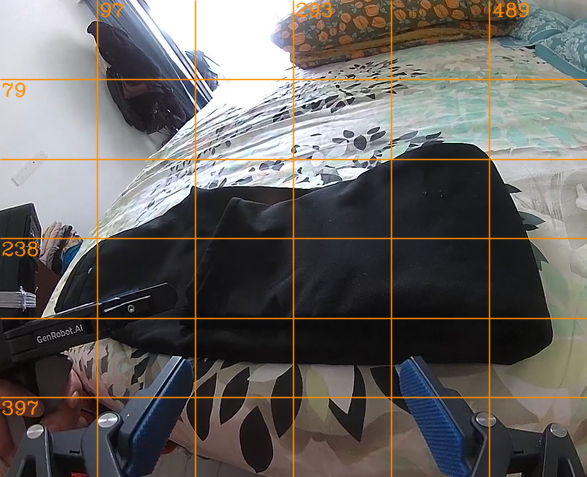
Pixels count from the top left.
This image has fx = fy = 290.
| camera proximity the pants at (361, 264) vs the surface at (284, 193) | pants at (361, 264) |
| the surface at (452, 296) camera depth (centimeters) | 13 |
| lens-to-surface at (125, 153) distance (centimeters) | 221 |
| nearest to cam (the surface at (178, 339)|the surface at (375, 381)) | surface at (375, 381) |
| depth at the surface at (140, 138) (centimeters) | 237 |
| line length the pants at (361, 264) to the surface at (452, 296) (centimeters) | 6 |
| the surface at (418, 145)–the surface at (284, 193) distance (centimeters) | 18 |
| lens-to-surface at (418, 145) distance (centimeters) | 33 |
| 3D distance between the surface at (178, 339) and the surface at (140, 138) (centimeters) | 275 |
